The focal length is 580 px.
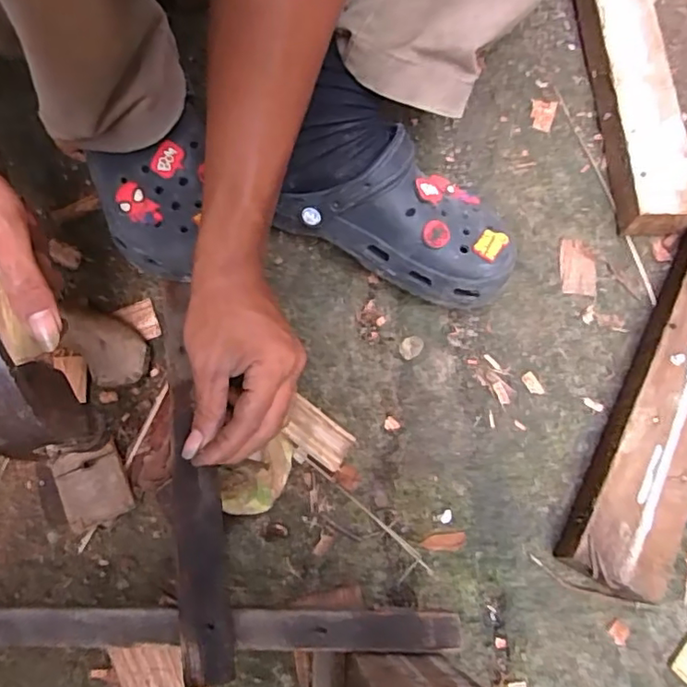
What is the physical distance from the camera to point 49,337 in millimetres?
309

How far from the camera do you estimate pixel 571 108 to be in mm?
596

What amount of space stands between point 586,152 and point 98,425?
507 mm

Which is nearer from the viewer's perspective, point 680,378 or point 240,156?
point 240,156

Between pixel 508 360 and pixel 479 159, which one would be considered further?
pixel 479 159

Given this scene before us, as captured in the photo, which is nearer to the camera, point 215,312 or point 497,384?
point 215,312

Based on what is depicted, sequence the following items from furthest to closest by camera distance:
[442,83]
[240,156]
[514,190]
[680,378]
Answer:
[514,190] → [680,378] → [442,83] → [240,156]

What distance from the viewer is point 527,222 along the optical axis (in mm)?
545

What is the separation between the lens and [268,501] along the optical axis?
454mm

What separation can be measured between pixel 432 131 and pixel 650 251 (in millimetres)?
230

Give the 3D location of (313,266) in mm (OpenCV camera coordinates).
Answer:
(-28, -70, 526)

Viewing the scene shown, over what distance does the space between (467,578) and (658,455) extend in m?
0.171

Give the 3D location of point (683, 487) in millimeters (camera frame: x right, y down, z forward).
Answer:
(245, 103, 446)

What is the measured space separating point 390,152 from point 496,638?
0.379 metres

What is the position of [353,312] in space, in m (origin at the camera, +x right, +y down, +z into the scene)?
(0.007, -0.028, 0.517)

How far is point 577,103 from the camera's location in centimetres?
60.0

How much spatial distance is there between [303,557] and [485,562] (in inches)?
5.58

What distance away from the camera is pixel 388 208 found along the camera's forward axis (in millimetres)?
454

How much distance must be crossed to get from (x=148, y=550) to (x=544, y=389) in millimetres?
347

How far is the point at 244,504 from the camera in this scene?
0.441m

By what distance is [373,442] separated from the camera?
0.483 m

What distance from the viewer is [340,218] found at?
18.27 inches

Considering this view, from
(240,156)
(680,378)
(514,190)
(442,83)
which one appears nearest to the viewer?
(240,156)
